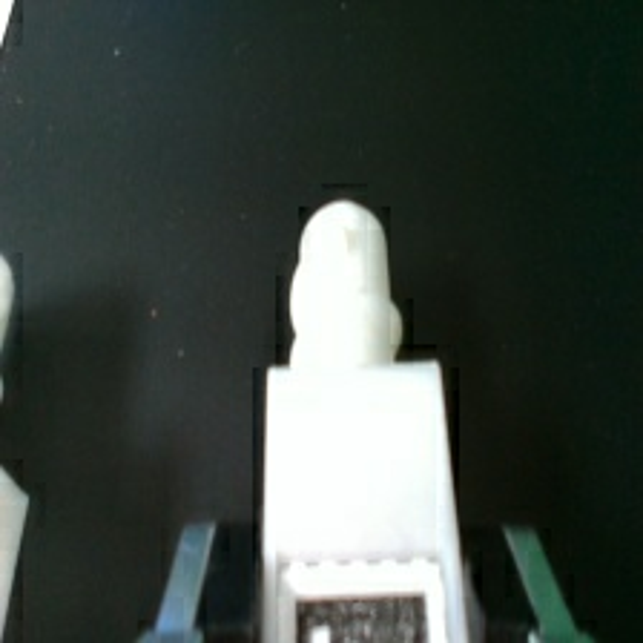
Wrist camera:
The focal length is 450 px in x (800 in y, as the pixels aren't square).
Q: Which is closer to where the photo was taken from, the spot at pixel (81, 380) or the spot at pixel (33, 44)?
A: The spot at pixel (81, 380)
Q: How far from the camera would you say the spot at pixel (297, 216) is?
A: Approx. 0.129 m
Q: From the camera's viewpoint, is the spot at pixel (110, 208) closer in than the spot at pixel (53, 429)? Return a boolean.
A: False
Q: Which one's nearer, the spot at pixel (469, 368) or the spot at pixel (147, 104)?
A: The spot at pixel (469, 368)
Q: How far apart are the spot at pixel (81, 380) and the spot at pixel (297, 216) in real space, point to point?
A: Approx. 0.060 m
